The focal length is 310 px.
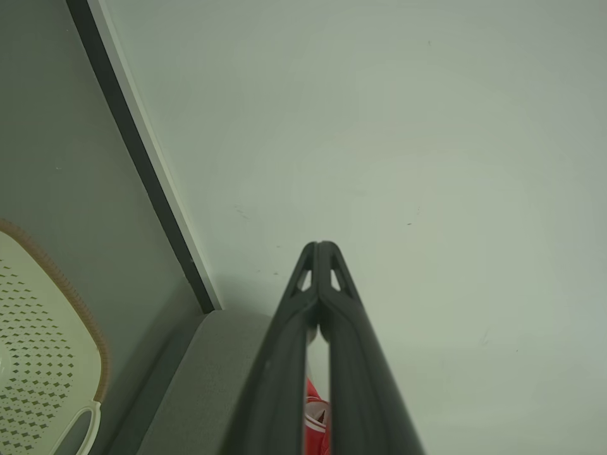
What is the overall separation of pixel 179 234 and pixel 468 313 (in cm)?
73.7

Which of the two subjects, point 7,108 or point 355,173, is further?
point 355,173

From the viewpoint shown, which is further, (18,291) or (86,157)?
(86,157)

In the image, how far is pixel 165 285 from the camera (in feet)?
2.63

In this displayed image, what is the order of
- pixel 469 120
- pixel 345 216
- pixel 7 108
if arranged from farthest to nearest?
1. pixel 345 216
2. pixel 469 120
3. pixel 7 108

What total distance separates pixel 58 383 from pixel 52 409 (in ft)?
0.11

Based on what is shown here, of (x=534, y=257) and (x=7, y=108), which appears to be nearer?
(x=7, y=108)

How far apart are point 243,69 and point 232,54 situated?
29 millimetres

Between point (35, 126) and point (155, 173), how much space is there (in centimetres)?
22.2

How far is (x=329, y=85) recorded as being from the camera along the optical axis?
0.57 meters

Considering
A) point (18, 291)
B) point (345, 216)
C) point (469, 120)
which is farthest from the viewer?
point (345, 216)

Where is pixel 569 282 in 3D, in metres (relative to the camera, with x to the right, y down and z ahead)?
(0.600, 0.122, 0.643)

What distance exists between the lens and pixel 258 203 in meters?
0.71

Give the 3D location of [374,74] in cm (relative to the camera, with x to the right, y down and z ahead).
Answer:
(12.8, -27.6, 55.6)

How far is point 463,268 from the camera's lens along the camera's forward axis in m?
0.67

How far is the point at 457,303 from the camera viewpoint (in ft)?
2.34

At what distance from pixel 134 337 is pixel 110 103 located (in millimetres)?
499

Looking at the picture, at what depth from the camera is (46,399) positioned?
1.333 ft

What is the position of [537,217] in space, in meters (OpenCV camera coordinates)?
(0.471, -0.021, 0.589)

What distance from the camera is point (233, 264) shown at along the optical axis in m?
0.81

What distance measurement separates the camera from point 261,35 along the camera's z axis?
21.28 inches

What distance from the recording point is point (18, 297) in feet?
1.19

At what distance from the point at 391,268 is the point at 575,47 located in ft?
1.72
